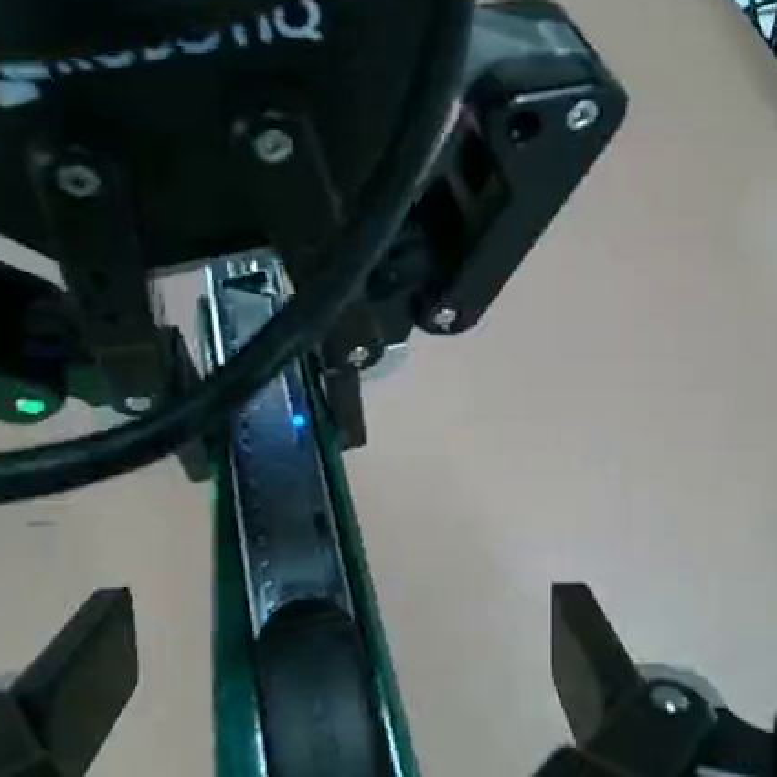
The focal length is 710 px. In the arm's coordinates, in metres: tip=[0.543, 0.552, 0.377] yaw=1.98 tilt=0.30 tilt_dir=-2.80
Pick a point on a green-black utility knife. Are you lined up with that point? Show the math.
Green-black utility knife: pixel (286, 512)
Spot straight below the gripper: (349, 589)
Error right in the picture ≈ -0.012 m
Error up in the picture ≈ 0.018 m
Picture right, in the arm's axes = (cos(yaw), sin(yaw)) = (cos(1.98), sin(1.98)) = (-0.398, 0.917)
Picture up, in the arm's axes = (-sin(yaw), cos(yaw)) = (-0.917, -0.398)
Move = error right × picture right + error up × picture up = -0.012 × (-0.398, 0.917) + 0.018 × (-0.917, -0.398) = (-0.012, -0.018) m
Target = tip + move = (0.543, 0.552) + (-0.012, -0.018) = (0.531, 0.534) m
Distance to move = √((-0.012)² + (-0.018)²) = 0.022 m
Lined up (within 0.02 m)? 0.022 ≥ 0.02, so no
